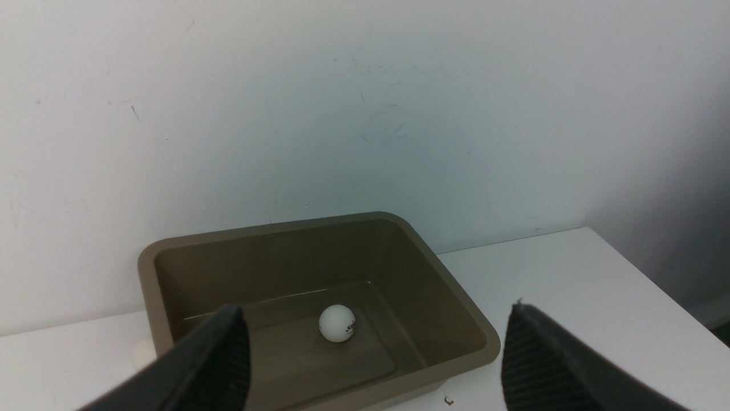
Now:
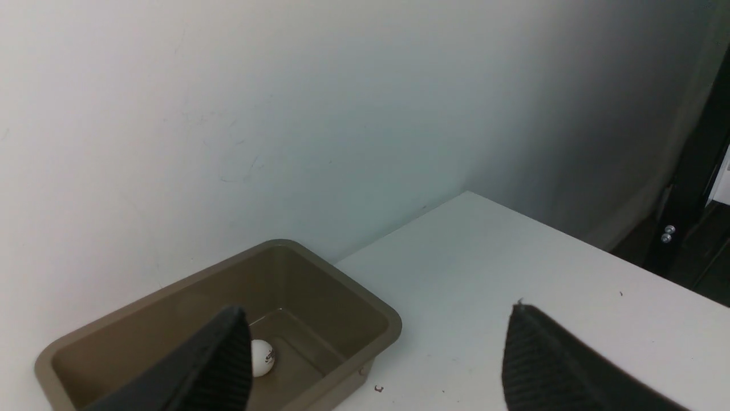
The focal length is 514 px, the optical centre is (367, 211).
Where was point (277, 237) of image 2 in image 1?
[389, 211]
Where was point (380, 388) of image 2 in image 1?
[450, 401]
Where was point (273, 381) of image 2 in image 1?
[345, 352]
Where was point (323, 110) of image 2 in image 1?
[483, 97]
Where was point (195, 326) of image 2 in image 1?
[287, 271]
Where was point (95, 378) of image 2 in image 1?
[185, 288]
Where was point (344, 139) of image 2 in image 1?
[490, 134]
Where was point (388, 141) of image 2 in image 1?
[532, 150]
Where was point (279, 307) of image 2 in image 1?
[368, 280]
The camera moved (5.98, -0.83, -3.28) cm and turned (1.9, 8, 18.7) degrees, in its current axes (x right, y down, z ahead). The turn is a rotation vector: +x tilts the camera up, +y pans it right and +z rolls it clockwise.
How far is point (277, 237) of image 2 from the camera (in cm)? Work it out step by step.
In image 1: (389, 211)
Lens distortion: small
Without the rotation = (389, 211) rotated by (-1.9, -8, -18.7) degrees = (320, 232)
Parallax in x = 320 − 277 = 43 px
Pixels from centre = 320 − 367 = -47 px
Depth = (focal length × move right − pixels from centre × move ahead) ÷ parallax = (514 × 5.98 − (-47) × (-3.28)) ÷ 43 = (3073.72 − 154.16) ÷ 43 = 2919.56 ÷ 43 = 67.9 cm
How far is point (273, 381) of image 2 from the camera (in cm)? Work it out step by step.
In image 1: (345, 352)
Lens distortion: small
Without the rotation = (345, 352) rotated by (-1.9, -8, -18.7) degrees = (323, 383)
Parallax in x = 323 − 273 = 50 px
Pixels from centre = 323 − 367 = -44 px
Depth = (focal length × move right − pixels from centre × move ahead) ÷ parallax = (514 × 5.98 − (-44) × (-3.28)) ÷ 50 = (3073.72 − 144.32) ÷ 50 = 2929.4 ÷ 50 = 58.6 cm
